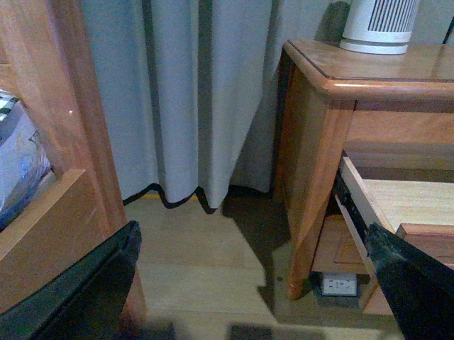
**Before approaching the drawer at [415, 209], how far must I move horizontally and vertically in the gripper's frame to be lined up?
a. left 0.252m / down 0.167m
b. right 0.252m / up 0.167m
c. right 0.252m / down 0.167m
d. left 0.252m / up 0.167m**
c. right 0.252m / down 0.167m

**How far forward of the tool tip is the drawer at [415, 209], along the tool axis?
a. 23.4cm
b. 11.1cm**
a. 23.4cm

